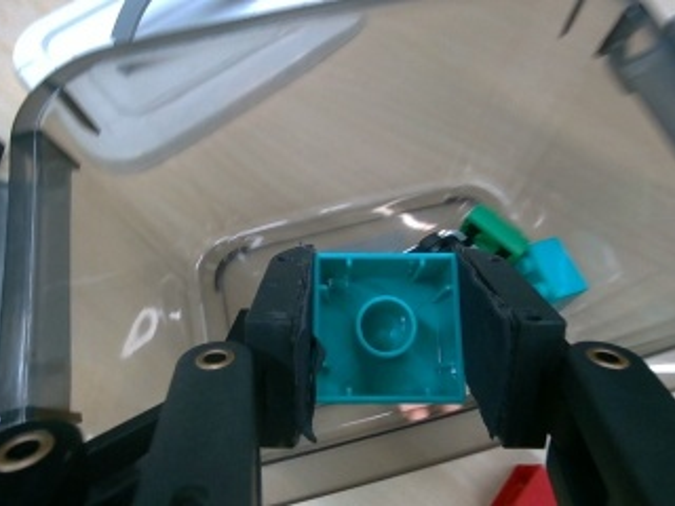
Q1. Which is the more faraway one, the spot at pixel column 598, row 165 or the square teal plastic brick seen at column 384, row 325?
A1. The spot at pixel column 598, row 165

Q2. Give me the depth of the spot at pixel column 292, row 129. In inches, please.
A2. ~12.5 in

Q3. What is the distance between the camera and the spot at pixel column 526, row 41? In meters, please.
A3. ~0.205 m

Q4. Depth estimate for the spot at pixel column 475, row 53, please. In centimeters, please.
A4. ~21.0 cm

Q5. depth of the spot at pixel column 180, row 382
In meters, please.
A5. ~0.064 m

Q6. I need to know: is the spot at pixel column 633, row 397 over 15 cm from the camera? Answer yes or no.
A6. No

